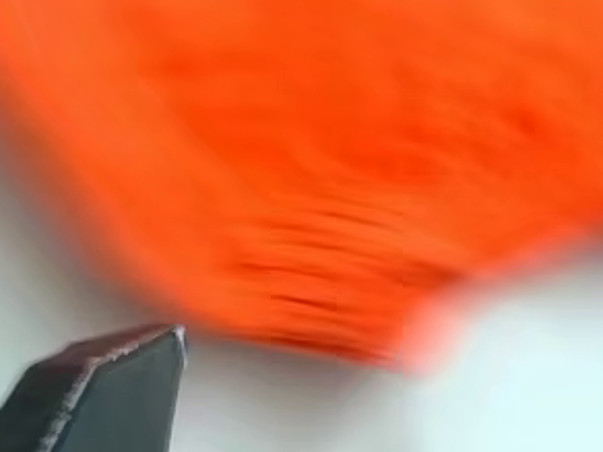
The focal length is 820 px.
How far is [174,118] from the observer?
0.157 meters

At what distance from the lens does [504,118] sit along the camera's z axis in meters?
0.194

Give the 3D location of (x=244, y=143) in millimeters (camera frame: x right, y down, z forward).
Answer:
(-11, -16, 161)

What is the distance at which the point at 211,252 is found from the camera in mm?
148

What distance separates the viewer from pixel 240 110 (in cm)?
16.4

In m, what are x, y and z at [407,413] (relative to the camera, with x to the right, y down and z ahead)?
(0.023, 0.040, 0.169)

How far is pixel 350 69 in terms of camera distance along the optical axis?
17.9 centimetres

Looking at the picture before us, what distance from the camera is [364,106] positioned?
177 millimetres

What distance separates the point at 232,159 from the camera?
0.521 feet

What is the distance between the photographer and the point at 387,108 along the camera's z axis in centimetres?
17.9

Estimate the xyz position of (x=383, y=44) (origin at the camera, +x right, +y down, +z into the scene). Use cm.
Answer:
(1.9, -4.0, 18.5)

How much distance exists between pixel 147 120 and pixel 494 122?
83 millimetres

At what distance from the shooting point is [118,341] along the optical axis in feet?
0.299
